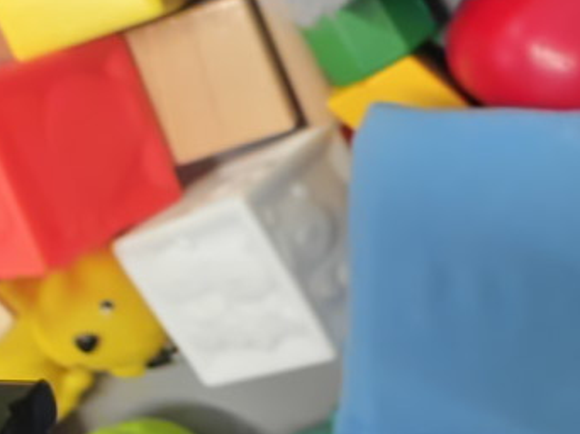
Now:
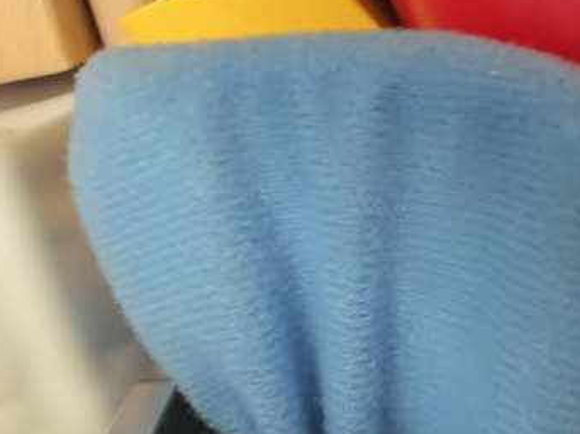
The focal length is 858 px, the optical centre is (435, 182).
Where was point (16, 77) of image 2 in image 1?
[266, 136]
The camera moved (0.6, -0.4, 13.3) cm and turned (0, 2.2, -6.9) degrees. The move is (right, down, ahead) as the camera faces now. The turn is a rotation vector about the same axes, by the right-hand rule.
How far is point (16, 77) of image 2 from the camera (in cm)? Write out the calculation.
Same point in image 1: (266, 136)
Lens distortion: small
Corrected for the turn = (266, 136) rotated by (0, -2.2, 6.9) degrees = (238, 113)
Disparity in x = 238 - 16 = 222 px
Pixels from centre = 238 - 435 = -197 px
Depth = (focal length · move right - pixels from centre · move ahead) / disparity = (858 · 0.6 - (-197) · 13.3) / 222 = (514.8 - (-2620.1)) / 222 = 3134.9 / 222 = 14.1 cm
